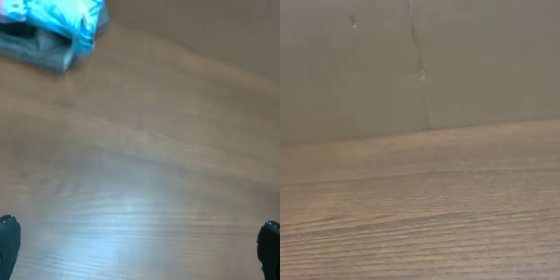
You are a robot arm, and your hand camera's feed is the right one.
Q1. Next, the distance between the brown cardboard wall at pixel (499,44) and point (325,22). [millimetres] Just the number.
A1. 302

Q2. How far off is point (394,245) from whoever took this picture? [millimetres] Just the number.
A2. 373

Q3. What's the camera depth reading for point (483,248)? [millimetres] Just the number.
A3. 347

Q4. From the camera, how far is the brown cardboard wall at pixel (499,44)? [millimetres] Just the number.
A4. 561

